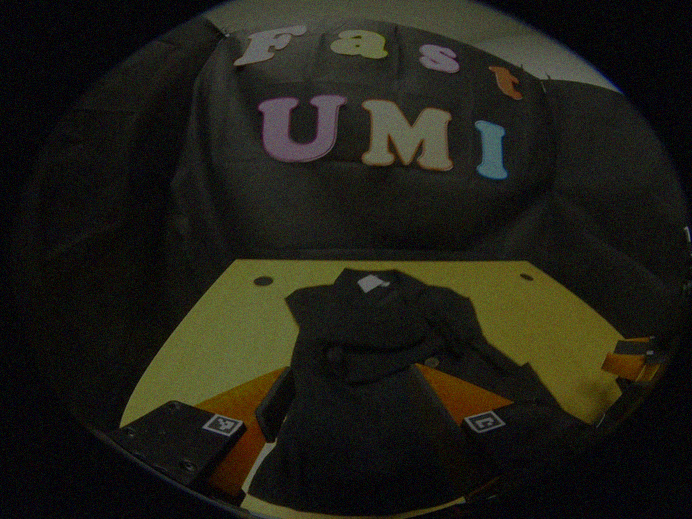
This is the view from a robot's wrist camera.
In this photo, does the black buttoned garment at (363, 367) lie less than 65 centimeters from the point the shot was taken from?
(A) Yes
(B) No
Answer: (A)
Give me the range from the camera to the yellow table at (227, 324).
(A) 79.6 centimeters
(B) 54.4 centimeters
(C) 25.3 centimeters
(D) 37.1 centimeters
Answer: (D)
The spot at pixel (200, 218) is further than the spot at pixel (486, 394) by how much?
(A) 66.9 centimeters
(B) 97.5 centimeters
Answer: (A)
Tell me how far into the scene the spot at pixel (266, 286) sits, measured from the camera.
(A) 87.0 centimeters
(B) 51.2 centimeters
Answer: (B)
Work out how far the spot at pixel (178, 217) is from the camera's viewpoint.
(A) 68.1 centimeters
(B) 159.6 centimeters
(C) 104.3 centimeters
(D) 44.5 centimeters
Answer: (A)
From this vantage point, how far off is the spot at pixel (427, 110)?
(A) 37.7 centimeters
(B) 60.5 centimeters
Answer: (B)
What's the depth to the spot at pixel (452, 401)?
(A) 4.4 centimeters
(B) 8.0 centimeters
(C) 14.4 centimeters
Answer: (B)
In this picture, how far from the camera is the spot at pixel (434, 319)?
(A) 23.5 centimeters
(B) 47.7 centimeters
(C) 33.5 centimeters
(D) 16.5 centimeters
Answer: (C)
